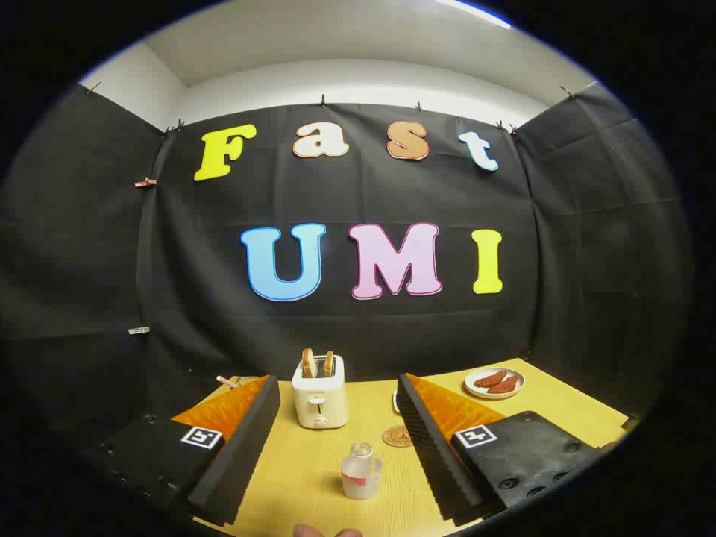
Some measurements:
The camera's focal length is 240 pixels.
From this vantage point, how far off is the white toaster at (x=320, y=400)? Reply in plain English. It's roughly 17.6 inches from the lens.
Pick the nearer of the round coaster at (x=398, y=435) and the spot at (x=280, y=125). Reply in plain English. The round coaster at (x=398, y=435) is the nearer one.
Tell me the distance between the round coaster at (x=398, y=435) and the white toaster at (x=320, y=400). Reply in plain English. About 7.8 inches apart.
How far back from the lens is the spot at (x=297, y=196)? Reply in plain English. Approximately 33.5 inches.
Find the depth of the spot at (x=152, y=320). Reply in plain English. 28.6 inches or so.
Estimate the depth separation of the spot at (x=438, y=180) relative to the spot at (x=285, y=371). Reply in plain English. My estimate is 6.2 inches.
Is the spot at (x=385, y=400) farther from the camera than the spot at (x=434, y=107)? No.
Give an estimate of the distance between the spot at (x=285, y=371) and the spot at (x=152, y=320). Reply in plain English. The distance is about 24.4 inches.
